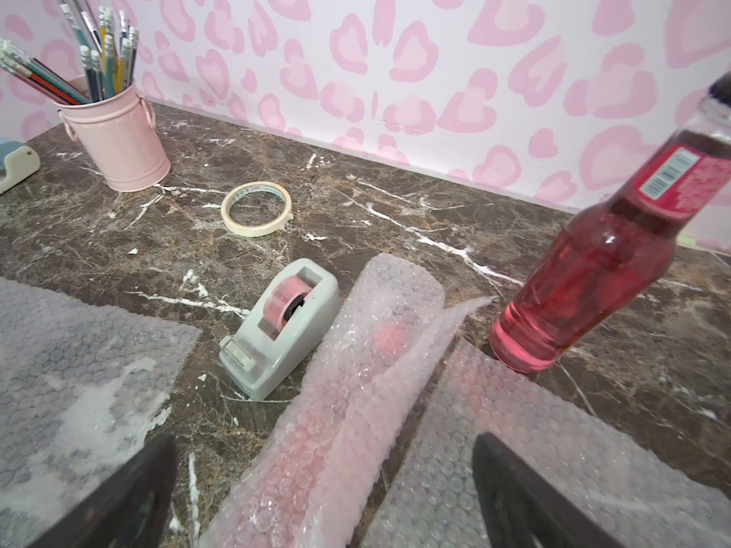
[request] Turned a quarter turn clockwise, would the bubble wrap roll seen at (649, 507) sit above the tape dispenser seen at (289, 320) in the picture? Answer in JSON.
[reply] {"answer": "no"}
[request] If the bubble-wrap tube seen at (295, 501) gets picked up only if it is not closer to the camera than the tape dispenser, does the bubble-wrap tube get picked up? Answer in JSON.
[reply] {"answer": "no"}
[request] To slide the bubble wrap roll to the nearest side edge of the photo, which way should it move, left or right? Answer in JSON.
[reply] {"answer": "right"}
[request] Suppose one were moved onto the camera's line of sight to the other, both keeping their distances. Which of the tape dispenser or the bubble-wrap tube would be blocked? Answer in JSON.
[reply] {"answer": "the tape dispenser"}
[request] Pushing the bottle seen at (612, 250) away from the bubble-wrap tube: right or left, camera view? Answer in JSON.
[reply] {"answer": "right"}
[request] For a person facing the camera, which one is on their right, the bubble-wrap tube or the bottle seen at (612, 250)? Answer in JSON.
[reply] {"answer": "the bubble-wrap tube"}
